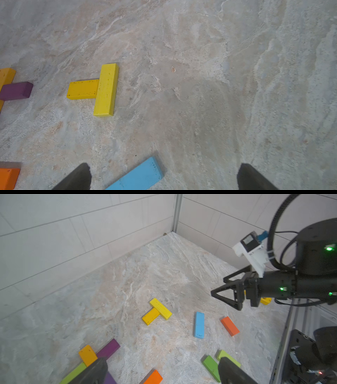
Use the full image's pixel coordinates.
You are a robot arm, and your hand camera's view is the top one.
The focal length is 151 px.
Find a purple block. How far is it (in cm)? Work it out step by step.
Position in the image: (15, 91)
Opposite edges: (0, 93), (31, 89)
Span in pixels = sqrt((31 - 0)^2 + (93 - 89)^2) = 31 px
Real span: about 6.6 cm
Depth = focal length * real span / span in pixels = 151 * 6.6 / 31 = 32.1 cm
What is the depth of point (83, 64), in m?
0.316
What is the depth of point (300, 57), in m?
0.234
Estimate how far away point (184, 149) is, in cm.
21.6
